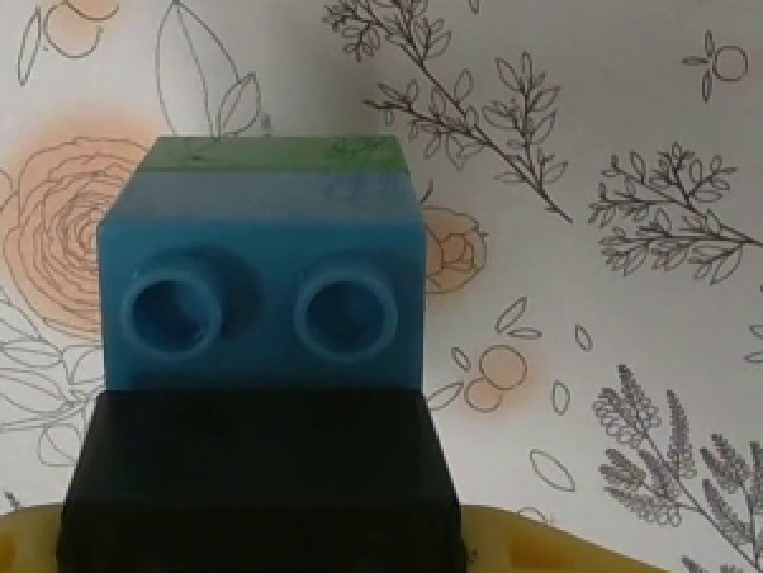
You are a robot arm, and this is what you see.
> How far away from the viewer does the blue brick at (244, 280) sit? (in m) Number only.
0.091
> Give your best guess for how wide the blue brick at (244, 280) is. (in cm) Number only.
3.0
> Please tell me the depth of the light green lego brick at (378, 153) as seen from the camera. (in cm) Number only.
12.5
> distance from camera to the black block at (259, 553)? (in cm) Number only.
7.4
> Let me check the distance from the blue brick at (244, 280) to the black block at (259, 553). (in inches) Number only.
1.0
